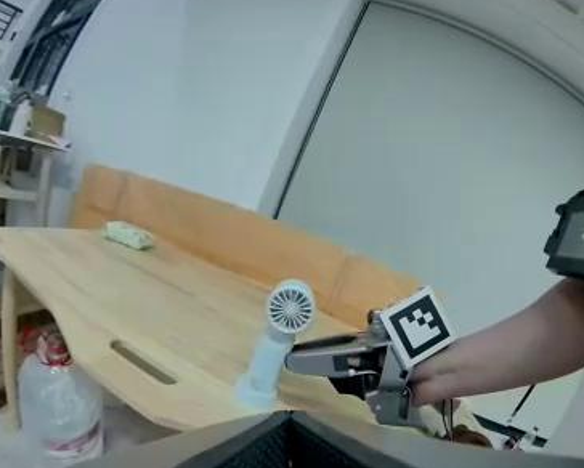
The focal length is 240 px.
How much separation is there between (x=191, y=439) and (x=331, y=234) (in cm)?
118.4

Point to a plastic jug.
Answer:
(60, 396)

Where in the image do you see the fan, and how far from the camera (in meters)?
(278, 332), 0.275 meters

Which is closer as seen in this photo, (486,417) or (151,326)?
(151,326)

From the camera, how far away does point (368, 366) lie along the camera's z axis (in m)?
0.236

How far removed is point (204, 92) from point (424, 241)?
1.336 m

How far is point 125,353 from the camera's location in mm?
270

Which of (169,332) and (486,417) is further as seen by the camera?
(486,417)

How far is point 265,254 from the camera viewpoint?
3.282 feet

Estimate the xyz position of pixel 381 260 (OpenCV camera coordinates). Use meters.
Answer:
(0.439, 0.119, 1.156)

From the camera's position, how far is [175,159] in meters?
1.193

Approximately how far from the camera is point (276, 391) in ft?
0.957

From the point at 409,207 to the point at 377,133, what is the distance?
409 mm

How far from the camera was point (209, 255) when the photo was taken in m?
1.046

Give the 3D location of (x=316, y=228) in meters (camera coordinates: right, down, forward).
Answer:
(0.125, -0.030, 1.238)

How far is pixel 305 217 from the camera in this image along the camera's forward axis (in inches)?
49.41

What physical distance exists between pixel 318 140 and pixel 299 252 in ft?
2.131

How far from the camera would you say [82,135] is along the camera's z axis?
1.402 m

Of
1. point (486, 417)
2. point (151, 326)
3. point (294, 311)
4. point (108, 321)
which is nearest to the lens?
point (294, 311)
